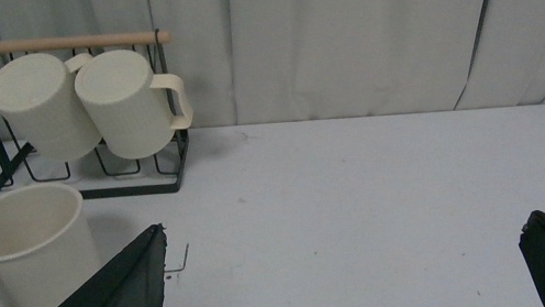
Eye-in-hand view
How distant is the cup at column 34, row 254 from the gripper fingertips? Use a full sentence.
The straight-line distance between the gripper tips and the cup at column 34, row 254 is 12.3 inches.
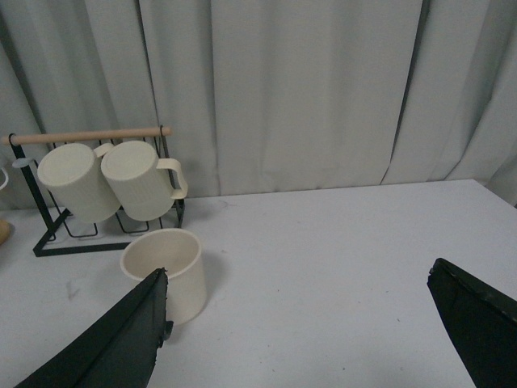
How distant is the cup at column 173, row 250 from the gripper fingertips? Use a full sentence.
The straight-line distance between the gripper tips and the cup at column 173, row 250 is 13.5 inches.
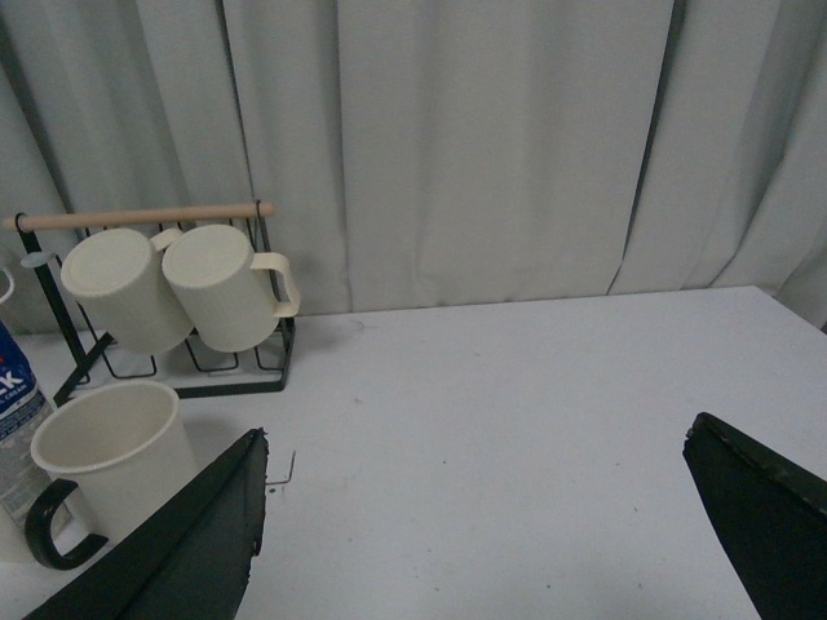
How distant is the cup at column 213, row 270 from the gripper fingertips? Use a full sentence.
The straight-line distance between the gripper tips and the cup at column 213, row 270 is 14.8 inches.
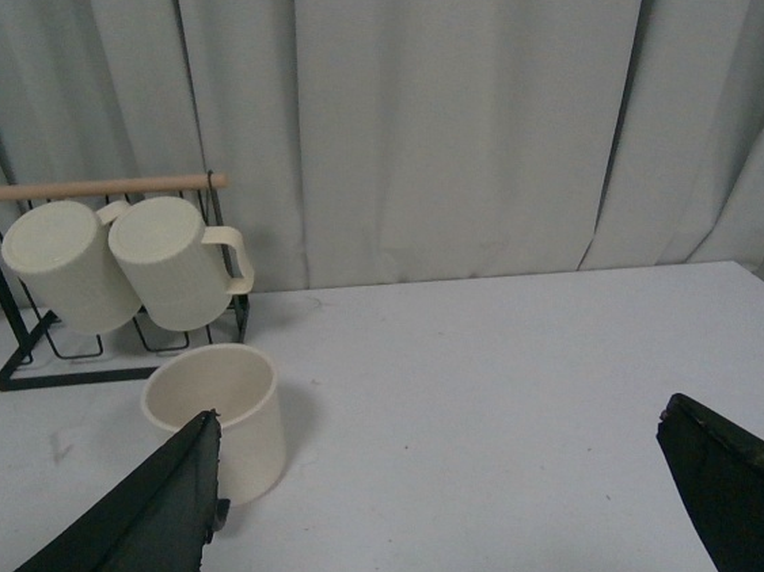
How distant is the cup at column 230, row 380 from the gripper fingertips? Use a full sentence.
The straight-line distance between the gripper tips and the cup at column 230, row 380 is 13.4 inches.
